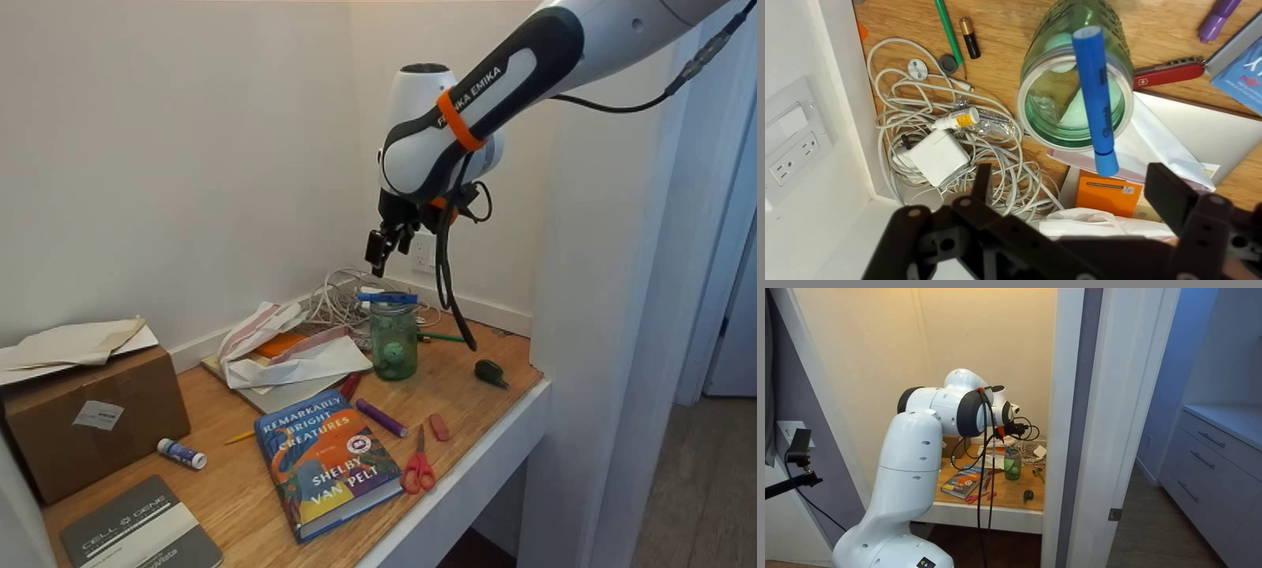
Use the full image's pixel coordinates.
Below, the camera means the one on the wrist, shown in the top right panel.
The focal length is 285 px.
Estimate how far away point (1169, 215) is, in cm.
13.5
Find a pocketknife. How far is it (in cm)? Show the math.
Position in the image: (1177, 75)
Endpoints: (1167, 61), (1171, 82)
Apparent span = sqrt((1171 - 1167)^2 + (82 - 61)^2) = 21 px
Real span ≈ 2.6 cm
Distance from the camera = focal length * real span / apparent span = 285 * 2.6 / 21 = 35.3 cm
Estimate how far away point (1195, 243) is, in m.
0.084
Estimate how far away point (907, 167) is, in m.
0.484
